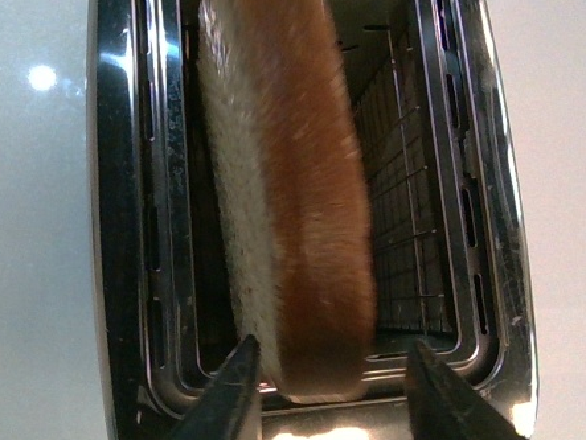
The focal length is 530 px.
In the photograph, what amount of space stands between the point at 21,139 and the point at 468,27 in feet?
0.978

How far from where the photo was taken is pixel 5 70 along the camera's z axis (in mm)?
369

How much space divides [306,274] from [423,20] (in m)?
0.151

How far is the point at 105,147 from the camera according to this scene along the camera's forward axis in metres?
0.176

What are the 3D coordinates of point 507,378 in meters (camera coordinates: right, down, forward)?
(0.076, 0.056, 0.183)

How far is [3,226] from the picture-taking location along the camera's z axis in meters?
0.348

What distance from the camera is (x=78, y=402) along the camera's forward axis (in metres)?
0.334

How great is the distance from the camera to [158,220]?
0.173 m

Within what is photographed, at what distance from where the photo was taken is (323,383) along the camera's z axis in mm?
112

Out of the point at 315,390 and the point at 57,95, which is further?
the point at 57,95

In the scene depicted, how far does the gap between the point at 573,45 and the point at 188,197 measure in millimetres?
414

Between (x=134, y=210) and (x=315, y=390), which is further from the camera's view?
(x=134, y=210)

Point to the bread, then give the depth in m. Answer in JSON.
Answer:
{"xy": [293, 180], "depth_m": 0.107}

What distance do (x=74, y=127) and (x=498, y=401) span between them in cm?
32.0

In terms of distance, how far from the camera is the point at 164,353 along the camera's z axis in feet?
0.546

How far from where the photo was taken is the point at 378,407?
174 mm

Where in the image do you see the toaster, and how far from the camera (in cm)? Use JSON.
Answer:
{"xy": [127, 180], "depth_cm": 17.5}

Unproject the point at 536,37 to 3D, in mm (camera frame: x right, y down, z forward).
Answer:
(206, -154, 448)

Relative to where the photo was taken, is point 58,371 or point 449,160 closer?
point 449,160
